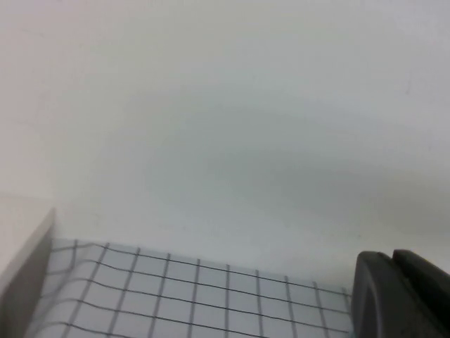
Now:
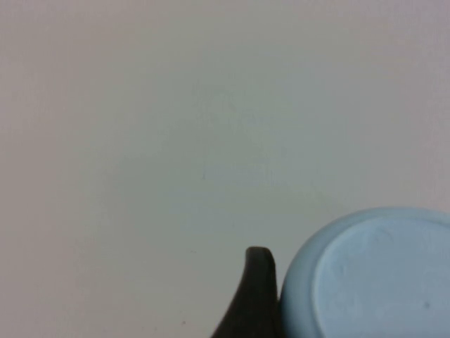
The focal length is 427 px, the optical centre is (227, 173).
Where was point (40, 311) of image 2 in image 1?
[244, 205]
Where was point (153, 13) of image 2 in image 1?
out of view
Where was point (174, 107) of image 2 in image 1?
[388, 22]
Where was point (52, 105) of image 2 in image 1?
[277, 18]
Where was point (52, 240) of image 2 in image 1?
[261, 144]
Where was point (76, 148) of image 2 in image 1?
[292, 60]
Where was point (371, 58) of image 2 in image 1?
out of view
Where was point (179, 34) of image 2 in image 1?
out of view
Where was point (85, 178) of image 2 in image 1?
[295, 90]
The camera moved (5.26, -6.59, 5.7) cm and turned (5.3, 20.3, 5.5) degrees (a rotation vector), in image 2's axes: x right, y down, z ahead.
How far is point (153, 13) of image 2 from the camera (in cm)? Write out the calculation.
Match in image 1: out of view, so can't triangulate
Depth ≈ 51.7 cm
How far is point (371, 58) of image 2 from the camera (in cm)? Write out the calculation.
Match in image 1: out of view, so can't triangulate
Depth ≈ 63.4 cm
